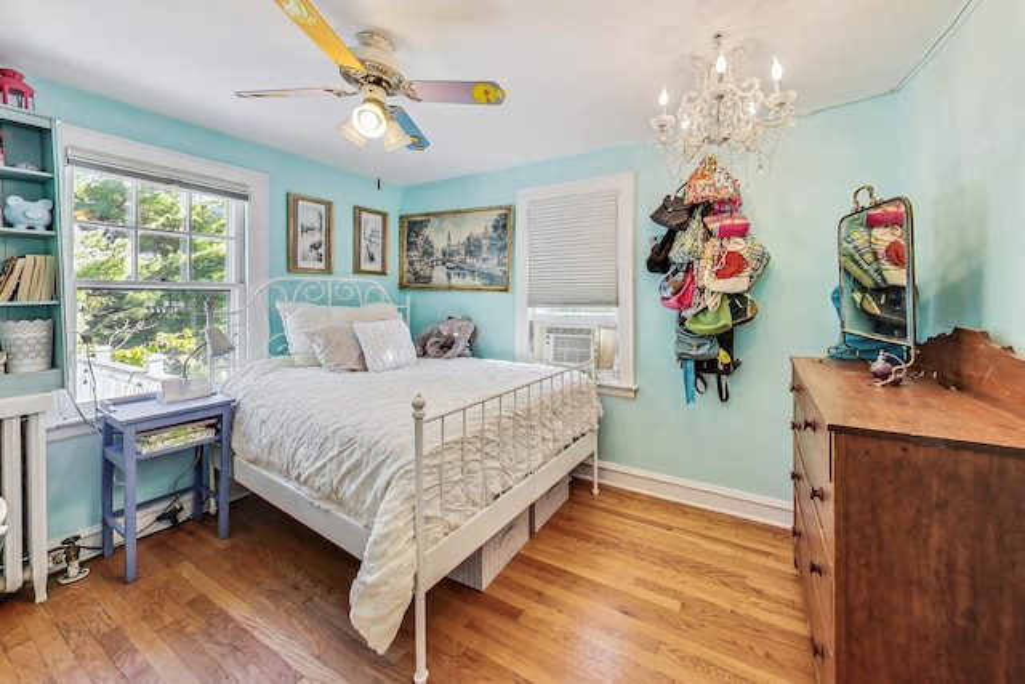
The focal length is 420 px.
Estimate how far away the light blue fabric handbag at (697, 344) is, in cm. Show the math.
Edges: (674, 343), (719, 343)
Real span ~ 26.8 cm
Span in the image = 719 - 674 = 45 px
Distance = focal length * real span / span in the image = 420 * 26.8 / 45 = 250.1 cm
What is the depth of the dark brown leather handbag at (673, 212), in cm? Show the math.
Edges: (682, 197), (660, 226)
Real span ~ 21.9 cm
Span in the image = sqrt((682 - 660)**2 + (226 - 197)**2) = 36 px
Distance = focal length * real span / span in the image = 420 * 21.9 / 36 = 255.5 cm
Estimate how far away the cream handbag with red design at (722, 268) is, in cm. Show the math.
Edges: (726, 238), (726, 293)
Real span ~ 30.8 cm
Span in the image = 293 - 238 = 55 px
Distance = focal length * real span / span in the image = 420 * 30.8 / 55 = 235.2 cm
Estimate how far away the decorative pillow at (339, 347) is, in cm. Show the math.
Edges: (305, 332), (366, 370)
Real span ~ 45.9 cm
Span in the image = sqrt((366 - 305)**2 + (370 - 332)**2) = 72 px
Distance = focal length * real span / span in the image = 420 * 45.9 / 72 = 267.8 cm
